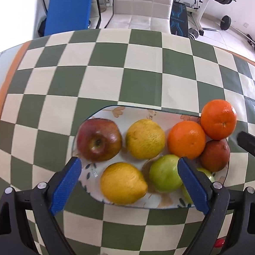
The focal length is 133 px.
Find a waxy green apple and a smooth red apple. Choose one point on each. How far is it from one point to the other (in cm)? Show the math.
Waxy green apple: at (165, 176), depth: about 15.3 cm
Smooth red apple: at (99, 142), depth: about 15.7 cm
Offset in the image plane: about 9.3 cm
Depth offset = 15.7 - 15.3 = 0.4 cm
Straight-line distance = sqrt(offset in the image plane^2 + depth offset^2) = sqrt(9.3^2 + 0.4^2) = 9.3 cm
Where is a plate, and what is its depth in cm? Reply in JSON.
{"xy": [106, 112], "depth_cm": 20.7}
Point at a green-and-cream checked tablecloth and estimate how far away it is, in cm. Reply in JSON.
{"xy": [106, 71], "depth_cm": 25.1}
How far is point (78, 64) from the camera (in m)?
0.256
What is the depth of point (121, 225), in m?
0.184
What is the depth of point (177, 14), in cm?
104.5
